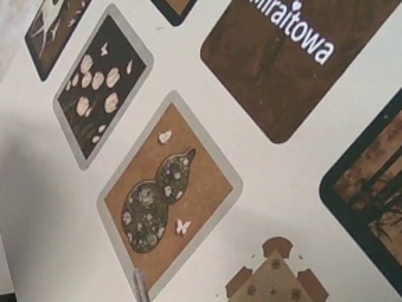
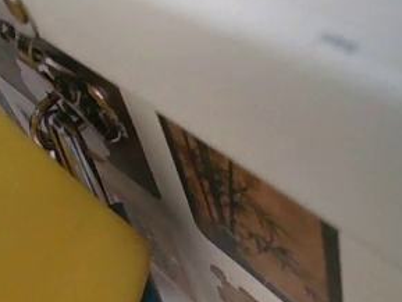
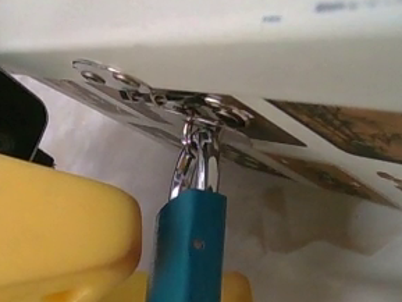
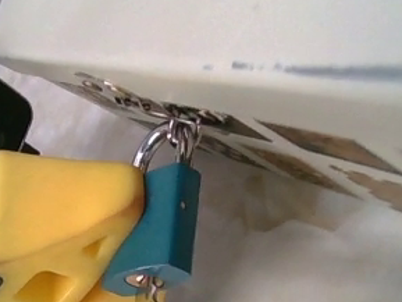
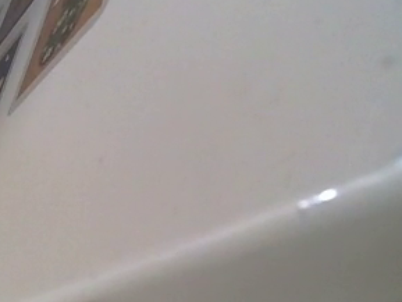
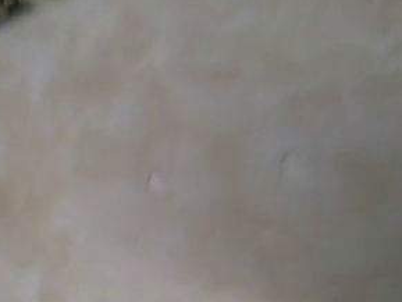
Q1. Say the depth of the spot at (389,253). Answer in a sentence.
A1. It's about 18.1 centimetres away.

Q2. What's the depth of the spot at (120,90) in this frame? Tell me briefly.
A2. 22.3 centimetres from the camera.

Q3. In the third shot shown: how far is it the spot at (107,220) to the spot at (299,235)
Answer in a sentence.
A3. It's about 7.7 centimetres.

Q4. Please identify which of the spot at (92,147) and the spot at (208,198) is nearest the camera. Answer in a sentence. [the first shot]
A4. That's the spot at (208,198).

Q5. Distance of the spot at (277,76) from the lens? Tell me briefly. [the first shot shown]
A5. Somewhere near 11.2 centimetres.

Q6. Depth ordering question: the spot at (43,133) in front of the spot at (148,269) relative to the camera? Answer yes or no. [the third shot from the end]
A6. No

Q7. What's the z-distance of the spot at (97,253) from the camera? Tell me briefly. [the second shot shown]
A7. Estimated at 6.8 centimetres.

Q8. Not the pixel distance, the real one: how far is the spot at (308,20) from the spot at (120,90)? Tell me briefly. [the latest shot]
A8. approx 7.6 centimetres

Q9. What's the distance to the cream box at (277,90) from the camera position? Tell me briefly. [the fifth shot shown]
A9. 4.3 centimetres from the camera.

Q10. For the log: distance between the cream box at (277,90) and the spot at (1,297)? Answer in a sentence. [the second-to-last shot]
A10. My estimate is 4.7 centimetres.

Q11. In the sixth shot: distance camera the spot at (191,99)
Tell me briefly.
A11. 21.3 centimetres or so.

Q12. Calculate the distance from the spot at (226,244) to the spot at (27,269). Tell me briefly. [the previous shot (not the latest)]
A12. ~3.5 centimetres

